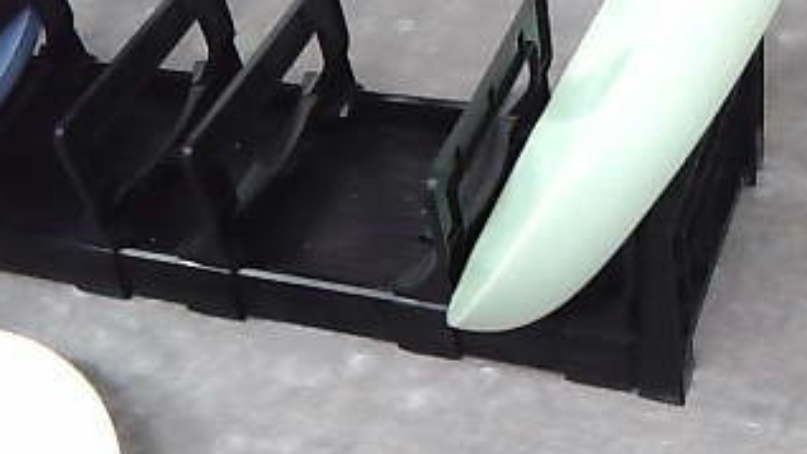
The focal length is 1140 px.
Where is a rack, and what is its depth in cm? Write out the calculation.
Pixel: (232, 188)
Edges: (235, 318), (293, 4)
Size in the image = sqrt((293 - 235)^2 + (318 - 4)^2) = 319 px
Actual size ≈ 11.4 cm
Distance = focal length * actual size / size in the image = 1140 * 11.4 / 319 = 40.7 cm
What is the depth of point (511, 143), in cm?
41.1
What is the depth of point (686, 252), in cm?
35.0
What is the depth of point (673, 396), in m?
0.365
